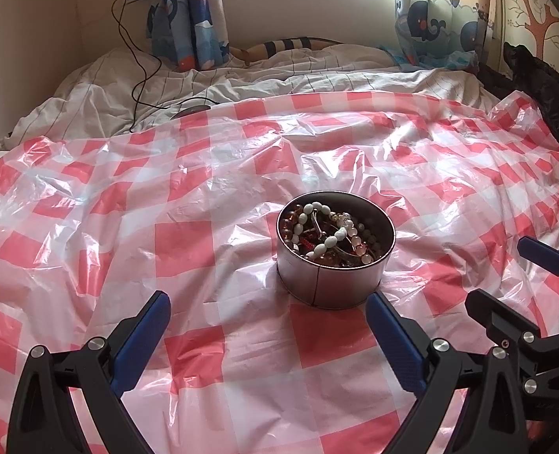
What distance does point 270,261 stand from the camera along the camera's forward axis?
0.218 m

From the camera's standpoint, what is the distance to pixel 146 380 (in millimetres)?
145

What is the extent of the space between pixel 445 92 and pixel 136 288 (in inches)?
34.20

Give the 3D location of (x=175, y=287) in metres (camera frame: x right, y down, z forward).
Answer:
(-0.087, 0.051, 0.188)

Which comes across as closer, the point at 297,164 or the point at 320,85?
the point at 297,164

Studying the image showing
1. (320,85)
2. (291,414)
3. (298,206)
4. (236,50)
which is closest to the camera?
(291,414)

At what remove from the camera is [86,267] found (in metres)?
0.193

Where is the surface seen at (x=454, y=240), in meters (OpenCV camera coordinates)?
(0.183, 0.014, 0.205)

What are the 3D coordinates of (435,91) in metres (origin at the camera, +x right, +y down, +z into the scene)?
(0.483, -0.408, 0.541)

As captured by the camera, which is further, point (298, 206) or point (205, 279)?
point (298, 206)

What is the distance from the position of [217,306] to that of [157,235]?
0.300 ft

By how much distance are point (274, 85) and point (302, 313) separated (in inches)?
23.08

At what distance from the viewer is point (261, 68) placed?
66.4 cm

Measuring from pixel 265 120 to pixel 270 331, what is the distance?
1.122 feet

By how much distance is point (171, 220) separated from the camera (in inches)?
8.75

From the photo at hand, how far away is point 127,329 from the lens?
0.074m

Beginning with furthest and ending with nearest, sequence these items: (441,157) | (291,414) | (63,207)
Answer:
(441,157) > (63,207) > (291,414)

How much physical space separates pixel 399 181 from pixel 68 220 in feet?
1.457

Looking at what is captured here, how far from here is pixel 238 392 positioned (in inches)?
5.44

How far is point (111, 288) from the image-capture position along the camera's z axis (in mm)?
175

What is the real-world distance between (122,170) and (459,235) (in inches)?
18.64

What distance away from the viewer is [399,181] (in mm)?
289

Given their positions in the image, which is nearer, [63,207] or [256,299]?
[256,299]
